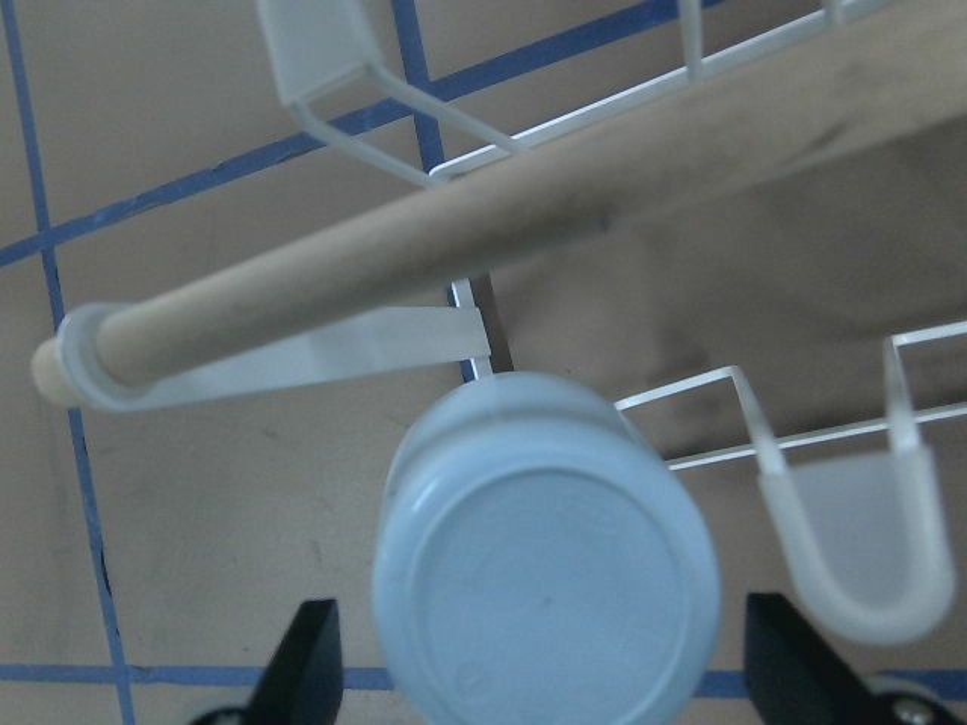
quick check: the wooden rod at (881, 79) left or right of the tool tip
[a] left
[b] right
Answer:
[b]
